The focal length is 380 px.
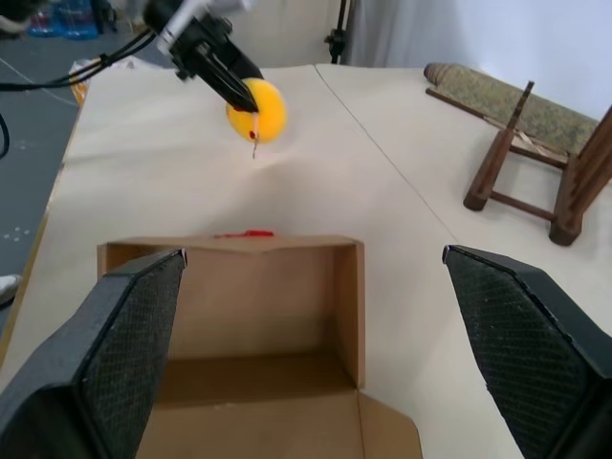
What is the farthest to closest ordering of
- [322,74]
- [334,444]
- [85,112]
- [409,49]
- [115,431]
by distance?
[409,49], [322,74], [85,112], [334,444], [115,431]

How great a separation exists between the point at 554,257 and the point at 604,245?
7.7 centimetres

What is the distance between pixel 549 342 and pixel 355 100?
2.030ft

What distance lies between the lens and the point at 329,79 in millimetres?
692

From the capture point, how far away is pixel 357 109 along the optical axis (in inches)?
23.95

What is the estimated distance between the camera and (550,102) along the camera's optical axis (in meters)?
0.606

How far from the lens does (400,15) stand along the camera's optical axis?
1.103 metres

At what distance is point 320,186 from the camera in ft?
1.419

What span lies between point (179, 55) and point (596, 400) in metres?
0.376

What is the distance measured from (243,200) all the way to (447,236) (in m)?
0.216

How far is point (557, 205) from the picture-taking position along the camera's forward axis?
1.477ft

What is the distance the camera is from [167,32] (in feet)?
1.092

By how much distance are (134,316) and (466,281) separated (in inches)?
3.01

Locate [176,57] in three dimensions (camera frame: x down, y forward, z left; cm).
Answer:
(-15.8, 34.8, 11.4)

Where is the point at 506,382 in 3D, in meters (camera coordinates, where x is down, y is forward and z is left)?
(0.031, 0.075, -0.041)

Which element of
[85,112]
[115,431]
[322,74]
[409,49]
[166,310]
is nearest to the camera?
[115,431]

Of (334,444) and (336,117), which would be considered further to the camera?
(336,117)

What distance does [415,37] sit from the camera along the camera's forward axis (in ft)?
3.430

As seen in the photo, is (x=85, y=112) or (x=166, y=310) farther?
(x=85, y=112)

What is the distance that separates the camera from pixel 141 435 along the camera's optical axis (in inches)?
2.88

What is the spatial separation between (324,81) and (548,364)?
681 mm

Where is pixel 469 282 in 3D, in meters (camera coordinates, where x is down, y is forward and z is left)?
(0.013, 0.091, -0.041)

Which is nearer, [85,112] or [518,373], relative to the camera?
[518,373]
